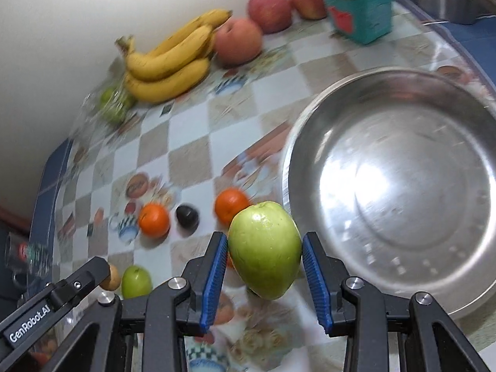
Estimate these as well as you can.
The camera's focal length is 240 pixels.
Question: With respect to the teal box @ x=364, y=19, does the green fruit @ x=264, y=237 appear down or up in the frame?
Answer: down

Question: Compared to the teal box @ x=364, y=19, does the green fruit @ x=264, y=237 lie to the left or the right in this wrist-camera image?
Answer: left

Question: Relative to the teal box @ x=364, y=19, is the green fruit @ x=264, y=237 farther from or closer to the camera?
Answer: closer

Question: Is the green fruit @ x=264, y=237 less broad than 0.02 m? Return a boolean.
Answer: false

